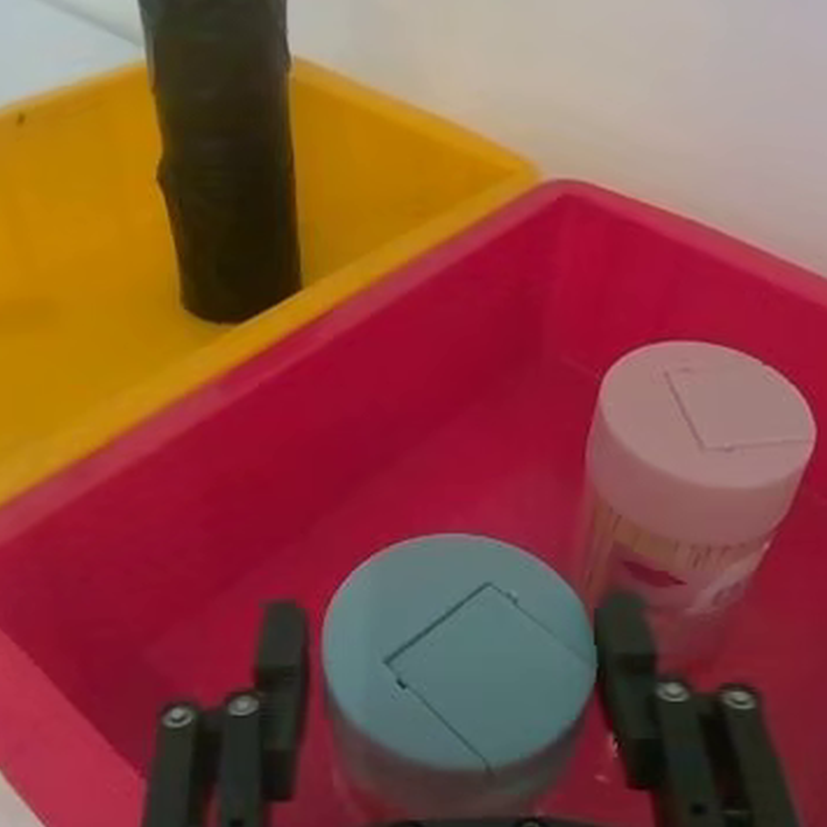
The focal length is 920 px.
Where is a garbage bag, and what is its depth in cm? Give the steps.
Location: (215, 73)
Endpoints: (154, 94), (289, 88)
Size in the image = √((289 − 154)² + (94 − 88)²) = 135 px
True size ≈ 4.5 cm
Distance from the camera = focal length × true size ÷ size in the image = 920 × 4.5 ÷ 135 = 30.7 cm
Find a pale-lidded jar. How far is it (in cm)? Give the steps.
Location: (697, 469)
Endpoints: (588, 438), (773, 541)
Size in the image = √((773 − 588)² + (541 − 438)²) = 212 px
True size ≈ 4.9 cm
Distance from the camera = focal length × true size ÷ size in the image = 920 × 4.9 ÷ 212 = 21.3 cm
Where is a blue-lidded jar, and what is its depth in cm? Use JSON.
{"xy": [457, 667], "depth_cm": 16.0}
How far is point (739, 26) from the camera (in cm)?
32.2
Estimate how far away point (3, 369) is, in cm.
34.1
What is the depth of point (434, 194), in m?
0.352
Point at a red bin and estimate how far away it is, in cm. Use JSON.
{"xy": [108, 539], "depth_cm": 22.2}
